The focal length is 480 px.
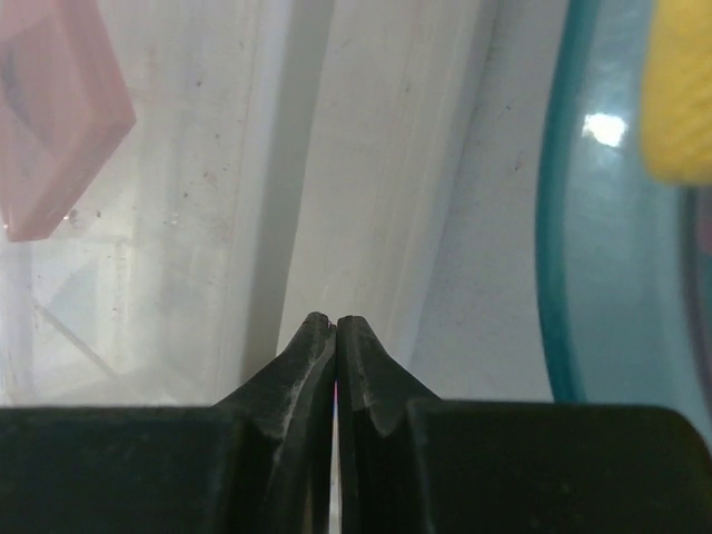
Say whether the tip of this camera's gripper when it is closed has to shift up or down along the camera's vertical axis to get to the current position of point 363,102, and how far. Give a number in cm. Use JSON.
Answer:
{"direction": "up", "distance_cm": 7.5}

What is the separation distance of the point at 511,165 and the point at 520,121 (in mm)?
12

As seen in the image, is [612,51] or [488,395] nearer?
[612,51]

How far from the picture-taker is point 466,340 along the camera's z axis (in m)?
0.15

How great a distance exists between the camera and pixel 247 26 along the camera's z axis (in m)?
0.20

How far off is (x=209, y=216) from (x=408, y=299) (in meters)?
0.12

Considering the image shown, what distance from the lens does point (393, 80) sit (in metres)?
0.16

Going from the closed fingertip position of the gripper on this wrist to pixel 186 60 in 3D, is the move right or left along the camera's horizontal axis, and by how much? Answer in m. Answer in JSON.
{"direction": "left", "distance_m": 0.074}

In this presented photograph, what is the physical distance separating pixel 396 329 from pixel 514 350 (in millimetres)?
41

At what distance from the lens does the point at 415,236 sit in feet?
0.53

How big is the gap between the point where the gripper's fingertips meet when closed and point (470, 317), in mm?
43

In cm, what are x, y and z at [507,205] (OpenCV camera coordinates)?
(4.4, -1.8, 14.1)

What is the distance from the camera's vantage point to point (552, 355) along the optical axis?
0.463 ft

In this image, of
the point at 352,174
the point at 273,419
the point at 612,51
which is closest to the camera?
the point at 273,419

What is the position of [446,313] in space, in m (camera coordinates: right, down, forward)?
(0.029, 0.015, 0.158)

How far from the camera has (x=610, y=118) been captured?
0.12 metres

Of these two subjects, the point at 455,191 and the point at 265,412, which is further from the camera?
the point at 455,191

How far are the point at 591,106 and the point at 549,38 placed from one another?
0.02 m

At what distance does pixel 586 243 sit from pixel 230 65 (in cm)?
16.0

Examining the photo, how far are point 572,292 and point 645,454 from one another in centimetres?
11.1

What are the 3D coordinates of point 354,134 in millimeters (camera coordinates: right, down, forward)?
(-1, -48, 173)

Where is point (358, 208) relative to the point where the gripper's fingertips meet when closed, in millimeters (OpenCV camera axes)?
(7, -39, 27)

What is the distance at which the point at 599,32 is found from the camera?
0.12 m

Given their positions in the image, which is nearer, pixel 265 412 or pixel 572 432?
pixel 572 432

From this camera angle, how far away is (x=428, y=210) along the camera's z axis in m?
0.16

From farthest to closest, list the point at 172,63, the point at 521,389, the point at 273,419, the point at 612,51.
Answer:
1. the point at 172,63
2. the point at 521,389
3. the point at 612,51
4. the point at 273,419

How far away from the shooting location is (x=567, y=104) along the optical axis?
0.13 m
